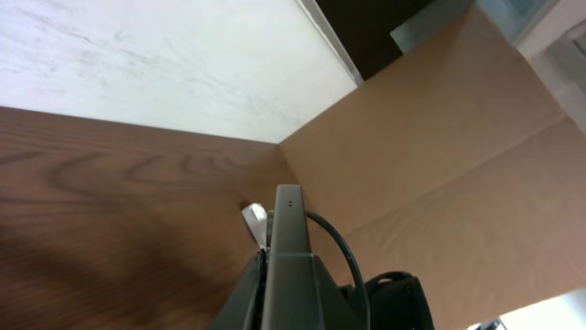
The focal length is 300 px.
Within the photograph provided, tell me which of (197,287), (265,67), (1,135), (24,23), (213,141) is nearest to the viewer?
(24,23)

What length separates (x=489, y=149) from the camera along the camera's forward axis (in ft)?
2.75

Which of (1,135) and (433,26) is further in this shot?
(433,26)

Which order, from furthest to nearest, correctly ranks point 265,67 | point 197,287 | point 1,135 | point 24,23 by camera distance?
point 265,67 > point 197,287 > point 1,135 > point 24,23

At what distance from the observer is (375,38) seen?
2.970 ft

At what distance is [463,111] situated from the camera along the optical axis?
0.86 m

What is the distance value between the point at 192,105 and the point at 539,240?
0.94 metres

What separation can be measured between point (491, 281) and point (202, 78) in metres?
0.93

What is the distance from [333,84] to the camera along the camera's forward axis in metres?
0.89

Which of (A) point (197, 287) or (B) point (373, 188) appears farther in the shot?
(B) point (373, 188)

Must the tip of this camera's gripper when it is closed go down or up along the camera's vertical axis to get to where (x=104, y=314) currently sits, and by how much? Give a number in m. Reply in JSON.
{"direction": "down", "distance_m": 0.136}

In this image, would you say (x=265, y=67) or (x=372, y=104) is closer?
(x=265, y=67)

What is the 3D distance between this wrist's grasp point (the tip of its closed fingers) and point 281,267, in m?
0.02

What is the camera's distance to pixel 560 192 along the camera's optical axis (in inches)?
30.45

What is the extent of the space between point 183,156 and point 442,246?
2.552 feet

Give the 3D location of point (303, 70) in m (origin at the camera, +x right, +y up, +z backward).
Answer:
(0.019, 0.227, -0.710)

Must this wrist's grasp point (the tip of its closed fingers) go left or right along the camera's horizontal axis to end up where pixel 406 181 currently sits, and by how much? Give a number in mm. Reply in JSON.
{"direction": "right", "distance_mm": 350}

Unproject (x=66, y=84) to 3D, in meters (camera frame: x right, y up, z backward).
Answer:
(-0.303, 0.107, -0.389)

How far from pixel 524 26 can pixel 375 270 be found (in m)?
1.90

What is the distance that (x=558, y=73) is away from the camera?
8.430ft

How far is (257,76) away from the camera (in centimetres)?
62.8

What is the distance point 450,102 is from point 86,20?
0.88 metres

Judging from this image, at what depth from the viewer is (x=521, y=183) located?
2.656ft

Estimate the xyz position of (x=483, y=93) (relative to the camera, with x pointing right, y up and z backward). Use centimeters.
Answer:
(53.6, 20.4, -84.0)

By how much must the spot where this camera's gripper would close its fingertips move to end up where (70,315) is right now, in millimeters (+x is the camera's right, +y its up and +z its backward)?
(-235, -124, -214)

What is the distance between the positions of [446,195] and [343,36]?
0.55m

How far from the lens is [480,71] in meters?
0.84
